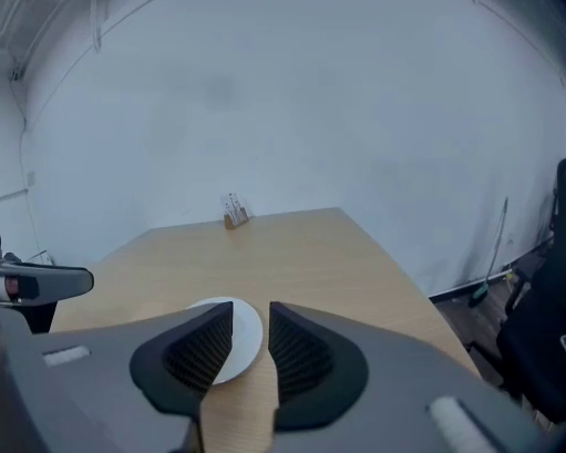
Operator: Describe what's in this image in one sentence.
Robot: A wrist-camera view past two dark ribbed gripper fingers shows a light tabletop with a round white plate and a small holder with cards on it, in front of a plain pale wall with part of a black chair at the right.
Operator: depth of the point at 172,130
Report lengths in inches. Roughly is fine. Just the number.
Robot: 22
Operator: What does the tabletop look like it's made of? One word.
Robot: Wood
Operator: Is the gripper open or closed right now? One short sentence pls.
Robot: The gripper is open, with a gap between its fingers.
